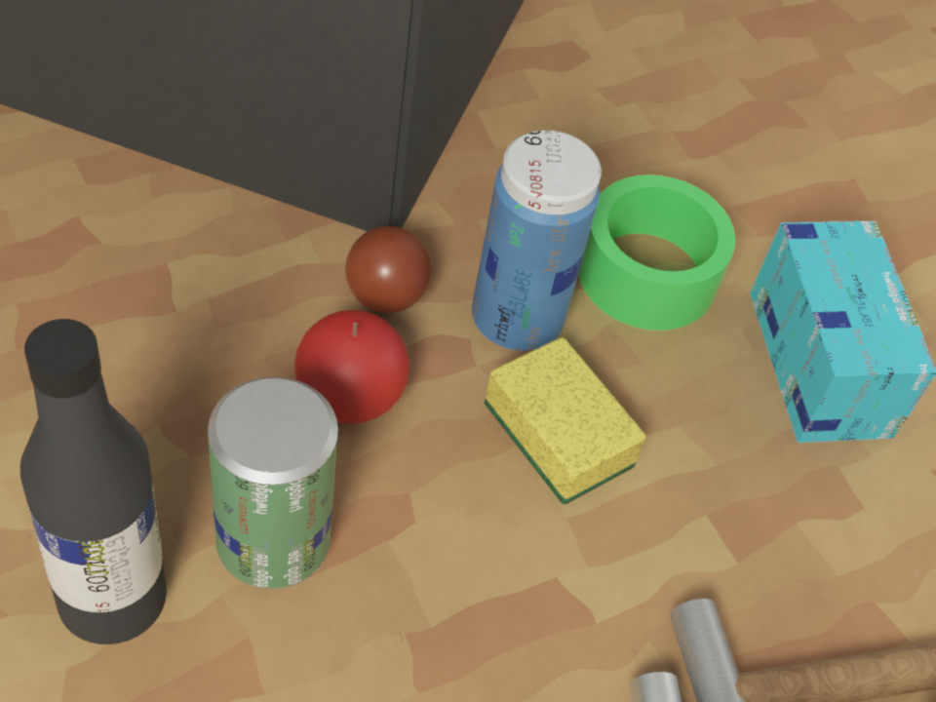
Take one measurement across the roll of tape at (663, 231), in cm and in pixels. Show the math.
True size ≈ 10.8 cm
Edges: (637, 327), (678, 180)
Size in the image = sqrt((678 - 637)^2 + (327 - 180)^2) = 153 px
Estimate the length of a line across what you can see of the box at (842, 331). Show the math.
True size ≈ 14.7 cm
Edges: (808, 223), (877, 438)
Size in the image = sqrt((877 - 808)^2 + (438 - 223)^2) = 226 px
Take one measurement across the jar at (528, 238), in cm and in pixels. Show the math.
True size ≈ 6.1 cm
Edges: (487, 227), (583, 254)
Size in the image = sqrt((583 - 487)^2 + (254 - 227)^2) = 100 px
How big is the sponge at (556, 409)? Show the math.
True size ≈ 9.4 cm
Edges: (517, 358), (611, 479)
Size in the image = sqrt((611 - 517)^2 + (479 - 358)^2) = 153 px
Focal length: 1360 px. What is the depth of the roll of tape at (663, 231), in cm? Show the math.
Depth = focal length * true size / size in the image = 1360 * 10.8 / 153 = 96.0 cm
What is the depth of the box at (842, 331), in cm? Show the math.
Depth = focal length * true size / size in the image = 1360 * 14.7 / 226 = 88.5 cm
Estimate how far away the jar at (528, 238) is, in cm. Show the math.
Depth = focal length * true size / size in the image = 1360 * 6.1 / 100 = 83.0 cm
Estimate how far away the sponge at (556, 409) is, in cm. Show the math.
Depth = focal length * true size / size in the image = 1360 * 9.4 / 153 = 83.6 cm
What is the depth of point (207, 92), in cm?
89.3
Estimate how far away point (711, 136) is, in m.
1.042
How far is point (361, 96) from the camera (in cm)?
84.8
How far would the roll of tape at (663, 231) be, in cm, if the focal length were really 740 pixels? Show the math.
Depth = focal length * true size / size in the image = 740 * 10.8 / 153 = 52.2 cm
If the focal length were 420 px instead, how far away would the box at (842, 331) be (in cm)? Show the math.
Depth = focal length * true size / size in the image = 420 * 14.7 / 226 = 27.3 cm
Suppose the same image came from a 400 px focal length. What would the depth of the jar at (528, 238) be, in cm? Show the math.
Depth = focal length * true size / size in the image = 400 * 6.1 / 100 = 24.4 cm
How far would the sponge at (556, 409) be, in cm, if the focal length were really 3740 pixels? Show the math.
Depth = focal length * true size / size in the image = 3740 * 9.4 / 153 = 229.8 cm
